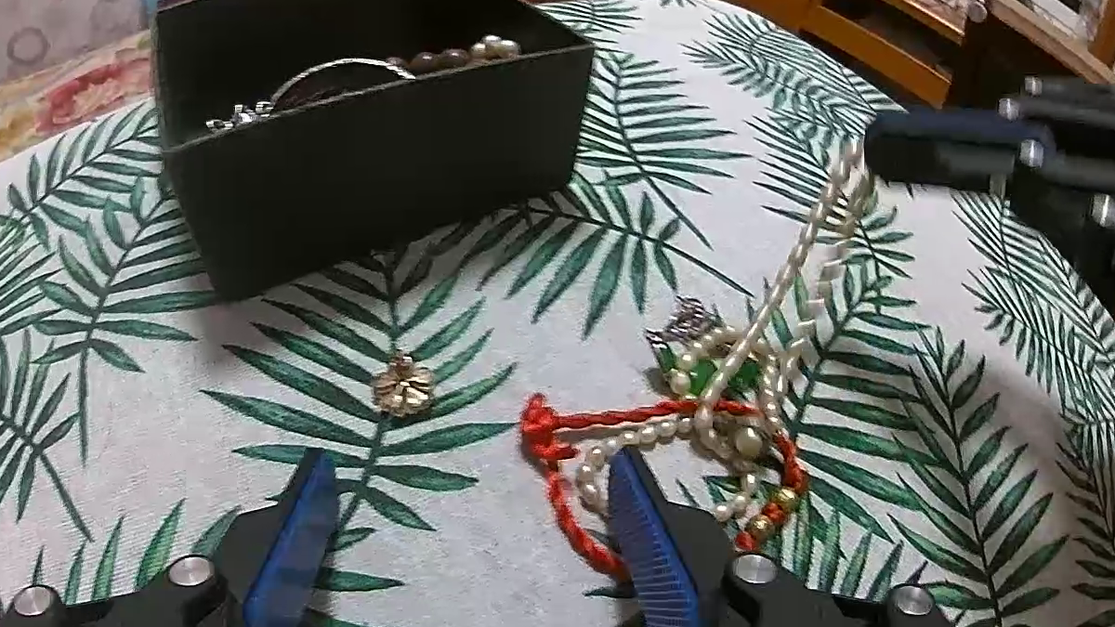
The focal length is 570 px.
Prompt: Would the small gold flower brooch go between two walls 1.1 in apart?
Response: Yes

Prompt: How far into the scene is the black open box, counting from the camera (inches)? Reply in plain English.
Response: Measured from the camera, the black open box is 5.8 in away.

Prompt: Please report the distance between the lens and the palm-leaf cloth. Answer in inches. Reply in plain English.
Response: The z-distance from the camera to the palm-leaf cloth is 5.5 in.

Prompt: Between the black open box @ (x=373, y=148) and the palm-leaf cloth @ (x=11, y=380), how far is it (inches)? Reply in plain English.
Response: Going straight from the palm-leaf cloth to the black open box covers 5.5 in.

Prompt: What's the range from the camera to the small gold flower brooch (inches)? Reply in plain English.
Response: The small gold flower brooch lies at roughly 5.6 in from the camera.

